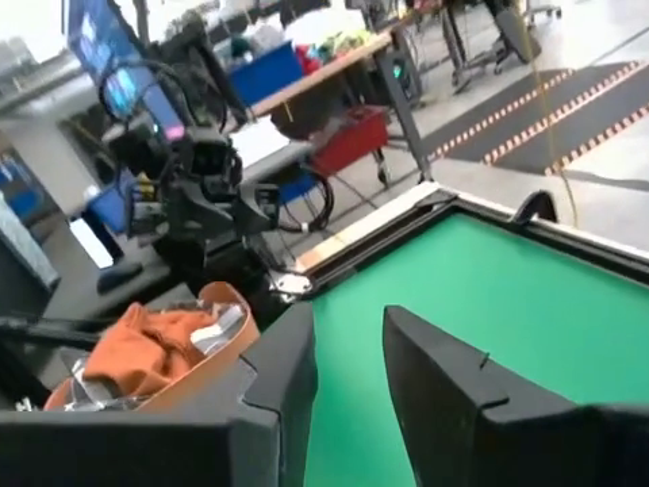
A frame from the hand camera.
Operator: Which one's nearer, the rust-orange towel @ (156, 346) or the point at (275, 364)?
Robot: the point at (275, 364)
